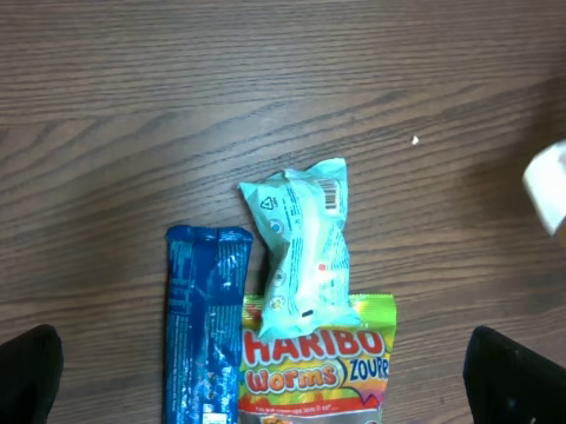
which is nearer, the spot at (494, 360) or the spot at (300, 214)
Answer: Pretty sure it's the spot at (494, 360).
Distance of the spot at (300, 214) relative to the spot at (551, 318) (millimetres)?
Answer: Around 278 mm.
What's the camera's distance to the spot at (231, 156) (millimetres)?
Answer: Depth: 292 mm.
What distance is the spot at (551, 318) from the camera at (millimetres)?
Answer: Close to 370 mm.
